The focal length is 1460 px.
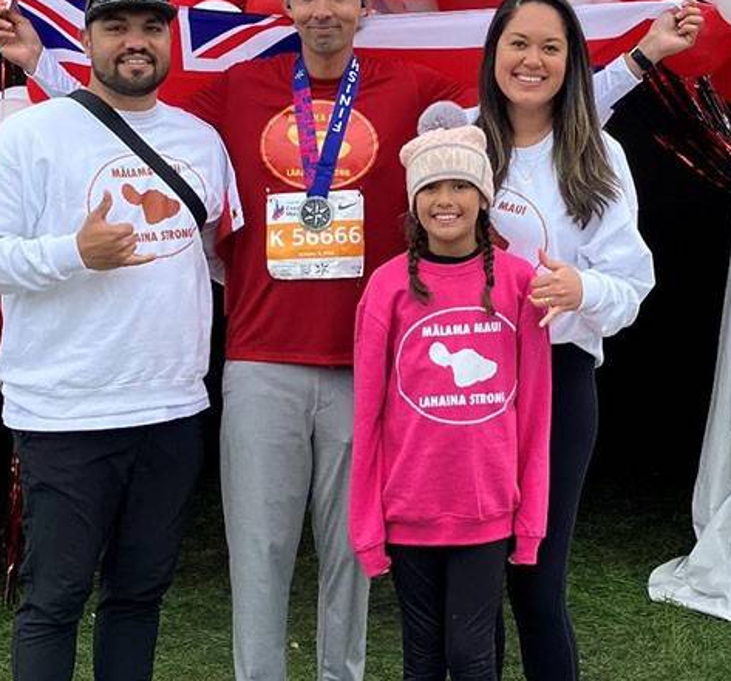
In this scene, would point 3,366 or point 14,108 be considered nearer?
point 3,366

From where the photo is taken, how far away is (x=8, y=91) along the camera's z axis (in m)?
3.55

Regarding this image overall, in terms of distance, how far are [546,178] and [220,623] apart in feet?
6.63

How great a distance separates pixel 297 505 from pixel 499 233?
70cm

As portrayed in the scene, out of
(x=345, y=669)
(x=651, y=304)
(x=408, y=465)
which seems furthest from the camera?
(x=651, y=304)

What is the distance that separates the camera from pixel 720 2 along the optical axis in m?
3.50

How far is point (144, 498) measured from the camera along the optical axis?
9.01 ft

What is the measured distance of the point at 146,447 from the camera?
2.71 meters

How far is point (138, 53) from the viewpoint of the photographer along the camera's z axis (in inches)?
103

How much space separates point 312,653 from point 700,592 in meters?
1.10

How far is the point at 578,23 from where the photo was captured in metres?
2.61

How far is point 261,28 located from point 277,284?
27.2 inches

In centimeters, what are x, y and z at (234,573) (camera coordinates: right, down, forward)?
(-26, 46, 293)

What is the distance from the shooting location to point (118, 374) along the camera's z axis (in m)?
2.62

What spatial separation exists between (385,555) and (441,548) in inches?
3.9

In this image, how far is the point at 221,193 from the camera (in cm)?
276

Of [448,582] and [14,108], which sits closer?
[448,582]

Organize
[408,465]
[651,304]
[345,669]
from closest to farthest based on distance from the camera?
[408,465], [345,669], [651,304]

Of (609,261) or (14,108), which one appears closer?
(609,261)

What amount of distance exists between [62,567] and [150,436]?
0.91 feet

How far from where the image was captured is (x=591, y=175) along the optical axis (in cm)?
257

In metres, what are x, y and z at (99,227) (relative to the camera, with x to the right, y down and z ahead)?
(-0.45, -0.19, 2.47)

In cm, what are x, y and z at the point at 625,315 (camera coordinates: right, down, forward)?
(45, -4, 251)
